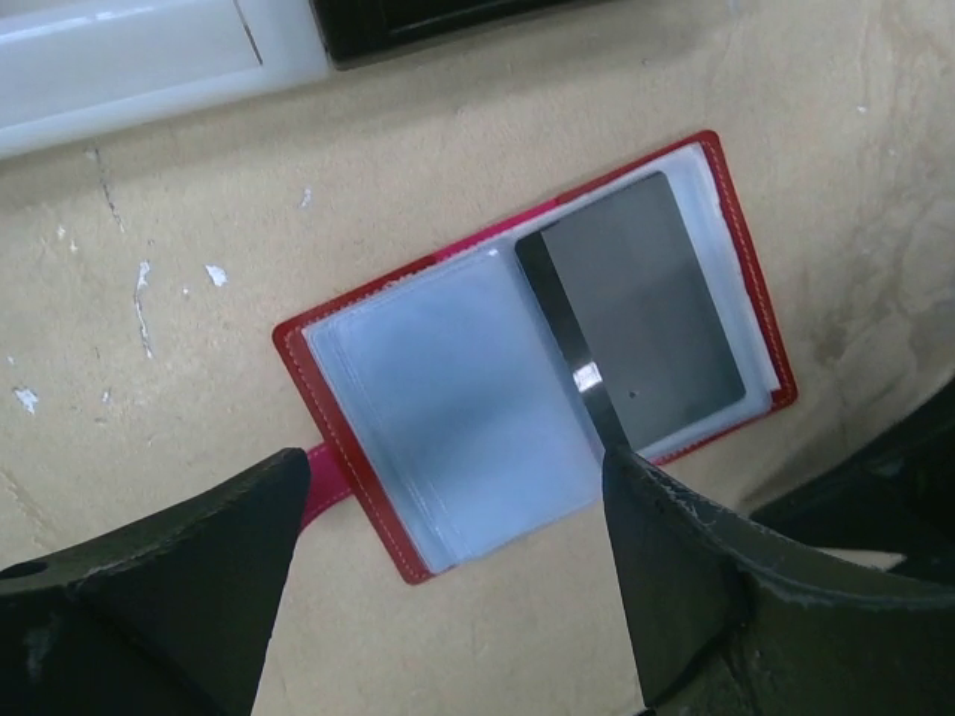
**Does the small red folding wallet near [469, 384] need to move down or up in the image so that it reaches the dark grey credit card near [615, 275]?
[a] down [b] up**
[b]

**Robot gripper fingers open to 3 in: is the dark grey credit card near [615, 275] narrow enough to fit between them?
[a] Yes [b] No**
[a]

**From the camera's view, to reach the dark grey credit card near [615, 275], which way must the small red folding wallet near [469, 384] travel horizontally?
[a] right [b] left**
[a]

